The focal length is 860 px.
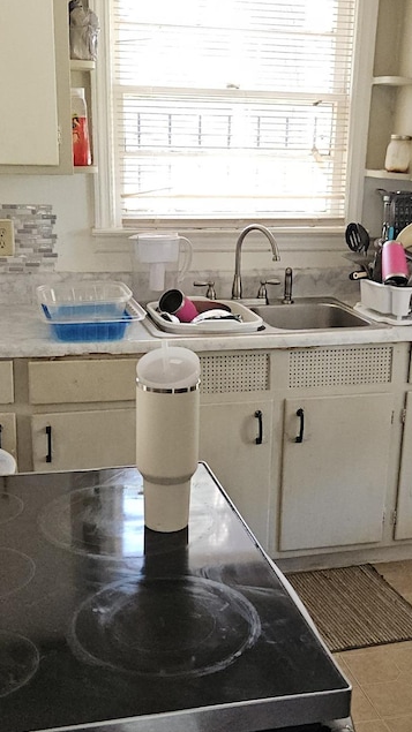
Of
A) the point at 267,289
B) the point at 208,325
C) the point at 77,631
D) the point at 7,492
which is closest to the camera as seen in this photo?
the point at 77,631

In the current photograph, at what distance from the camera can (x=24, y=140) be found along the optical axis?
2893mm

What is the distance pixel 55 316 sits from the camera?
9.12 ft

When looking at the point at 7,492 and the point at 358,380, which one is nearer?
the point at 7,492

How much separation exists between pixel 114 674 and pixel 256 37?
2.85m

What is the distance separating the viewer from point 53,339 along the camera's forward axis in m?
2.80

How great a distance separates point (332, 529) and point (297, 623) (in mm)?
2048

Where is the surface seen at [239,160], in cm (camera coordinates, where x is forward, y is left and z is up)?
(345, -13, 81)

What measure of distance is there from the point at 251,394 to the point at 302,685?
1.95 meters

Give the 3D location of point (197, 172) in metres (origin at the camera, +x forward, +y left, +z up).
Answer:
(3.41, 0.03, 0.75)

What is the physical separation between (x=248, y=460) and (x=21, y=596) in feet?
6.04

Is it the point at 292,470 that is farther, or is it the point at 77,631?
the point at 292,470

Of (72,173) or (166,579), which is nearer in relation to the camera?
(166,579)

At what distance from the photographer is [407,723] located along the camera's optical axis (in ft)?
7.78

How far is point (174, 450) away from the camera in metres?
1.35

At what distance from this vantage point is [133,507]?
4.92 ft

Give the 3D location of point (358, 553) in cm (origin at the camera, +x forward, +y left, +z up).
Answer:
(328, -59, -73)

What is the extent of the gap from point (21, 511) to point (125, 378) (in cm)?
137

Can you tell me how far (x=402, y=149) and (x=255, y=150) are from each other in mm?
569

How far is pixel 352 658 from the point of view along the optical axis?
268 centimetres

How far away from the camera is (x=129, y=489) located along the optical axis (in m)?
1.57

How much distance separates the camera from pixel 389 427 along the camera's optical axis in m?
3.14

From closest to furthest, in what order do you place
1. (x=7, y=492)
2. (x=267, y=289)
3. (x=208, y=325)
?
(x=7, y=492) < (x=208, y=325) < (x=267, y=289)
